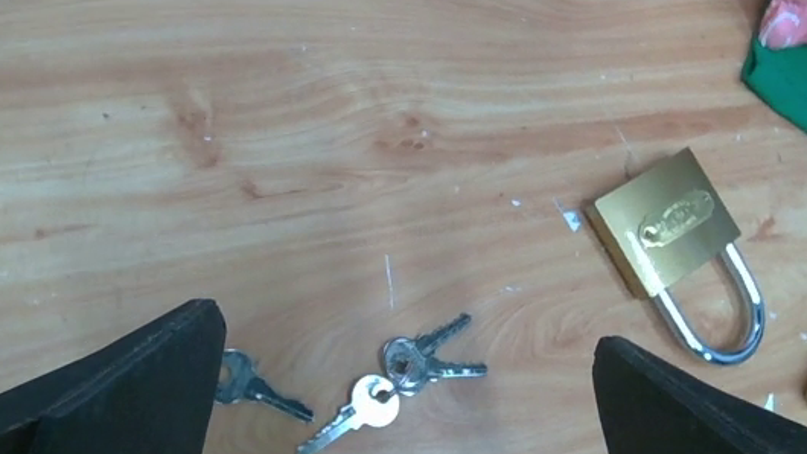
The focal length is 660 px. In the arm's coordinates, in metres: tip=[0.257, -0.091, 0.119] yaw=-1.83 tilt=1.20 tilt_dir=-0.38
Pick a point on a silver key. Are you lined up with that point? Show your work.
Silver key: at (372, 409)
Where the gripper would land if lowered straight down: (319, 394)
Offset right in the picture ≈ 0.020 m
Offset up in the picture ≈ -0.004 m
Picture right, in the arm's axes = (cos(yaw), sin(yaw)) = (cos(-1.83), sin(-1.83)) = (-0.256, -0.967)
Picture up, in the arm's axes = (-sin(yaw), cos(yaw)) = (0.967, -0.256)
Move = offset right × picture right + offset up × picture up = 0.020 × (-0.256, -0.967) + (-0.004) × (0.967, -0.256) = (-0.009, -0.018) m
Goal = tip + move = (0.257, -0.091) + (-0.009, -0.018) = (0.248, -0.109) m
Distance to move = √((-0.009)² + (-0.018)²) = 0.02012 m
Lined up (within 0.02 m)? 0.02012 ≥ 0.02, so no
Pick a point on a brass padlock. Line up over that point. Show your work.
Brass padlock: at (664, 226)
Where the gripper would land if lowered straight down: (319, 394)
Offset right in the picture ≈ 0.149 m
Offset up in the picture ≈ 0.081 m
Picture right, in the arm's axes = (cos(yaw), sin(yaw)) = (cos(-1.83), sin(-1.83)) = (-0.256, -0.967)
Picture up, in the arm's axes = (-sin(yaw), cos(yaw)) = (0.967, -0.256)
Move = offset right × picture right + offset up × picture up = 0.149 × (-0.256, -0.967) + 0.081 × (0.967, -0.256) = (0.040, -0.165) m
Goal = tip + move = (0.257, -0.091) + (0.040, -0.165) = (0.297, -0.256) m
Distance to move = √(0.040² + (-0.165)²) = 0.170 m
Lined up to begin with (within 0.02 m)? 0.170 ≥ 0.02, so no
